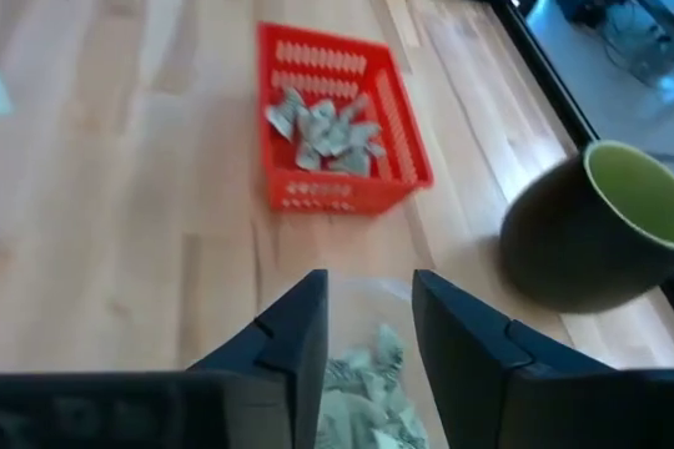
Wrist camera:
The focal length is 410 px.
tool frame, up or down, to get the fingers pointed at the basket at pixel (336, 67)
up
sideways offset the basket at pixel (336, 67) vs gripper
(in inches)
0.6 inches to the left
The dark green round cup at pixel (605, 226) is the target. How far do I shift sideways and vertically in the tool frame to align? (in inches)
5.6 inches to the right and 1.1 inches down
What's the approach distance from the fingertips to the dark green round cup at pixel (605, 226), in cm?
around 12.1 centimeters
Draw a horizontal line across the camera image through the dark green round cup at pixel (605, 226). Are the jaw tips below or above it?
below
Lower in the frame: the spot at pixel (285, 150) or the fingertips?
the fingertips
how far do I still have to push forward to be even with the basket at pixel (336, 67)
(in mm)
around 276 millimeters
